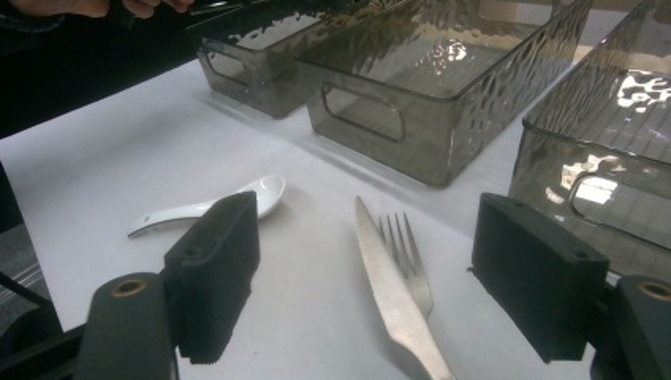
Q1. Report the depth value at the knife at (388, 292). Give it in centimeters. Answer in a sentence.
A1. From where the picture was taken, the knife at (388, 292) is about 18.6 cm away.

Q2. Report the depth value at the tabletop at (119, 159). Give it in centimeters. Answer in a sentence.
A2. From where the picture was taken, the tabletop at (119, 159) is about 36.1 cm away.

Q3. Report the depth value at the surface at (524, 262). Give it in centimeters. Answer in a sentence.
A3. From where the picture was taken, the surface at (524, 262) is about 7.9 cm away.

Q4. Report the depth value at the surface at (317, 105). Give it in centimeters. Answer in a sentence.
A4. From where the picture was taken, the surface at (317, 105) is about 30.9 cm away.

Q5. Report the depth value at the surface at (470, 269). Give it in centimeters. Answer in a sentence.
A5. From where the picture was taken, the surface at (470, 269) is about 20.9 cm away.

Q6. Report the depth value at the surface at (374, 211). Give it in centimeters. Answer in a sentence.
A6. From where the picture was taken, the surface at (374, 211) is about 25.6 cm away.

